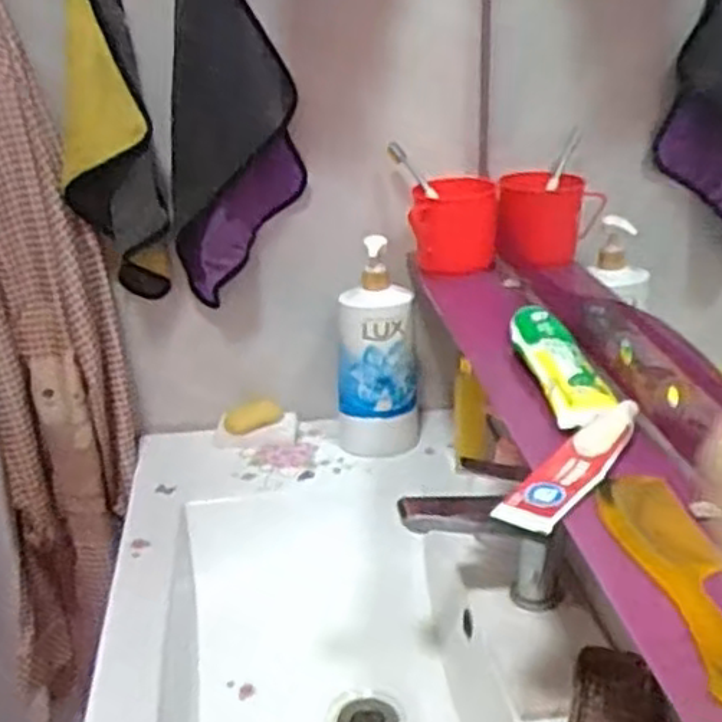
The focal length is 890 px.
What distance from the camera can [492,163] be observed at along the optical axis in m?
1.088

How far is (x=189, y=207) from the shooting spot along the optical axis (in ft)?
3.502

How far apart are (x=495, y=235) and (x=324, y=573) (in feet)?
1.438

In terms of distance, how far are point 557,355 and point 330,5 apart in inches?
19.98

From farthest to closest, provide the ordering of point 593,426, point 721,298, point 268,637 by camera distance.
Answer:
point 721,298, point 268,637, point 593,426

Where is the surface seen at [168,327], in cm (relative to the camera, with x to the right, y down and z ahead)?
(-25.0, -4.4, 114.8)

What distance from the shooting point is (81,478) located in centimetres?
110.2

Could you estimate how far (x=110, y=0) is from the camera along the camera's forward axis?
976 mm

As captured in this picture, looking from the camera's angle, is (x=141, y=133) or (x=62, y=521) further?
(x=62, y=521)

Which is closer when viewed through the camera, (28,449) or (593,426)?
(593,426)

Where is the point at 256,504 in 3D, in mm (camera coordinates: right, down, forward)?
(-126, 173, 1066)

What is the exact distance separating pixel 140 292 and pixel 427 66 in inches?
17.36

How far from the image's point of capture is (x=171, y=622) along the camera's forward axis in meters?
0.872

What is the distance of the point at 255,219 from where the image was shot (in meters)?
1.084

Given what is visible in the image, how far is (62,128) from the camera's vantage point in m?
1.026

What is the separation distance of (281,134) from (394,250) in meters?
0.203

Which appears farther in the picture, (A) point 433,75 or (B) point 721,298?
(B) point 721,298

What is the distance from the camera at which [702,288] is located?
3.960ft

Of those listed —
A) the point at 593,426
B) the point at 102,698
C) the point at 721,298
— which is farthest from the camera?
the point at 721,298

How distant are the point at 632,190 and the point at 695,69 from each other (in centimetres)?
15.3

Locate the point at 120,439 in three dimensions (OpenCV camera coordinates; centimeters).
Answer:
(-30.8, 10.0, 112.1)

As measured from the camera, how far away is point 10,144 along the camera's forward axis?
984mm

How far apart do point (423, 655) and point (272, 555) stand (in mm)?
203
